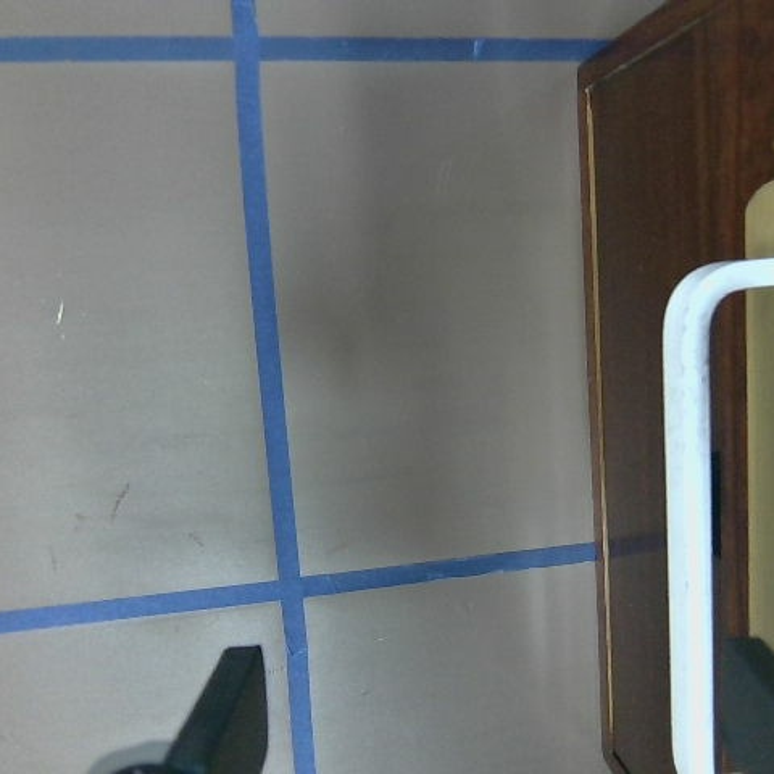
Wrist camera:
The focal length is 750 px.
Relative to the gripper, is the drawer at <644, 405> on the left? Format: JSON

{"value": false}

Looking at the wrist camera feed, what's the up/down separation between the drawer at <644, 405> and the gripper's pointing line (centimeters)? Format: JSON Use signs: + is down.

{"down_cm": -3.4}

Along the approach vector, what's the offset from the TCP to the drawer at <644, 405> (centimeters)? Format: JSON

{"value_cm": 15.6}

